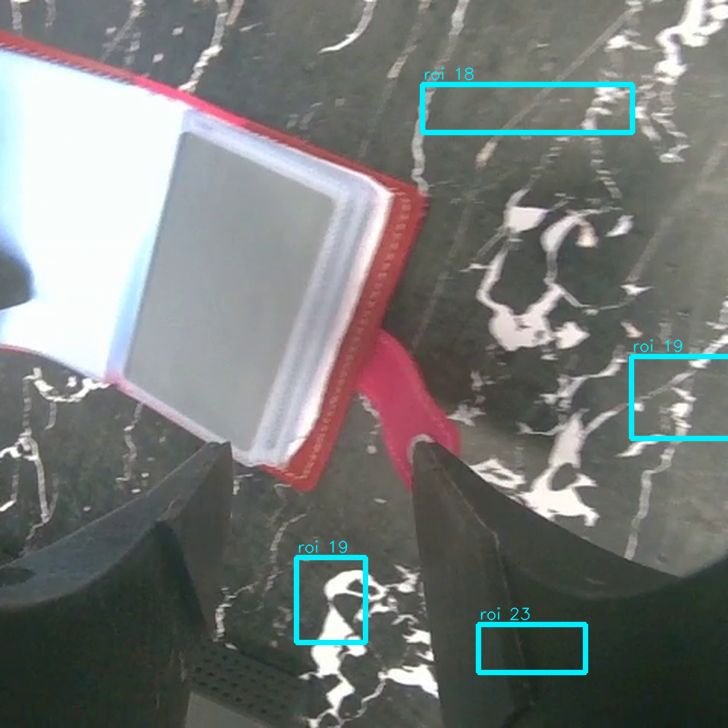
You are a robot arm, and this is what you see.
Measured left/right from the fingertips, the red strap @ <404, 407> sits 2.4 centimetres to the right.
